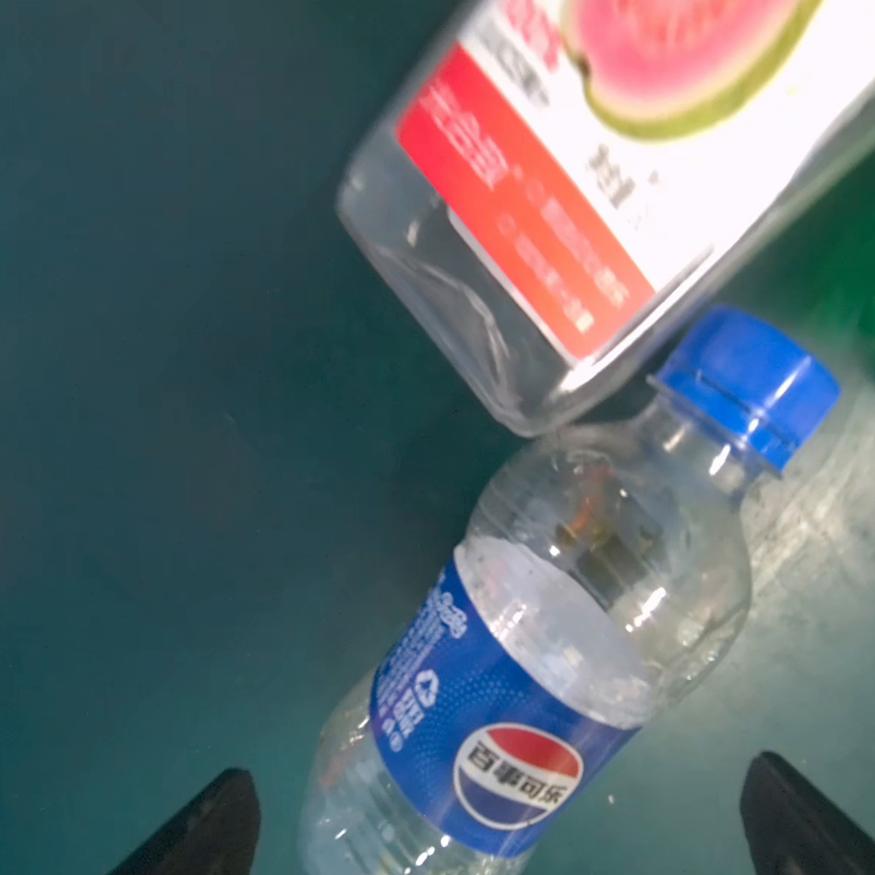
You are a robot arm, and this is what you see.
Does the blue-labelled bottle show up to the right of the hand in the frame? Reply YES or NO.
YES

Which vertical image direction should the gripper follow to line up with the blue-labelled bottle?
Up

